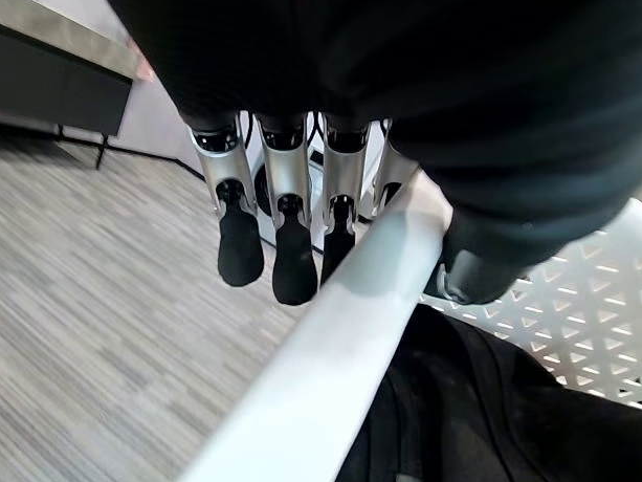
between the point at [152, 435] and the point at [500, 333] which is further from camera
the point at [152, 435]
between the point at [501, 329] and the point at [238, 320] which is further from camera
the point at [238, 320]
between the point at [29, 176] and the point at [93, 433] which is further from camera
the point at [29, 176]
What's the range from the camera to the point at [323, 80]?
2.7 inches
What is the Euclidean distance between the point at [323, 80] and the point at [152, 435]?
34.8 inches
